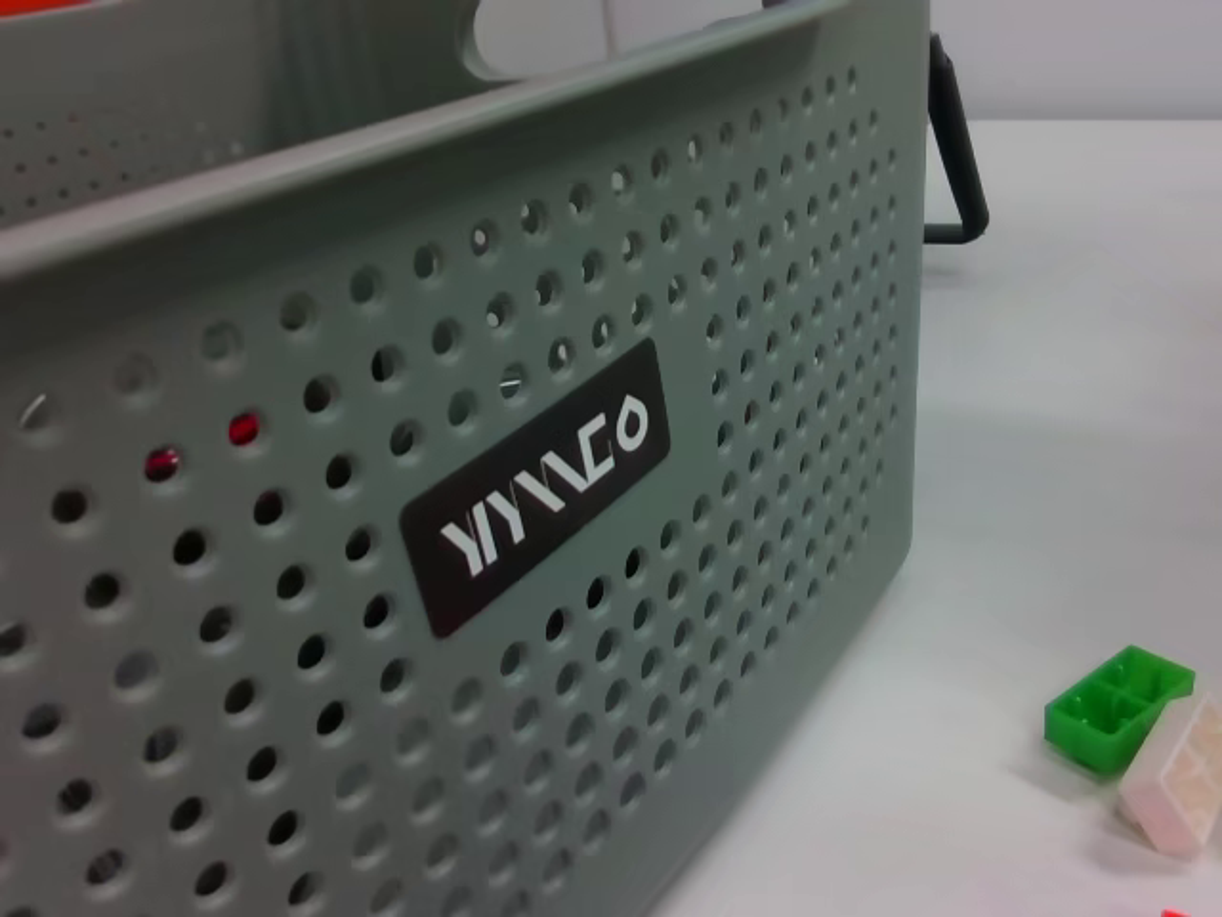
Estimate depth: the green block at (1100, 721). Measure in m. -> 0.251 metres
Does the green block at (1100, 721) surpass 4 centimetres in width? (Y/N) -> N
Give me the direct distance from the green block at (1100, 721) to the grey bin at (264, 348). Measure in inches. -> 7.9 inches
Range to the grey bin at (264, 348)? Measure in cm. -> 13.0 centimetres
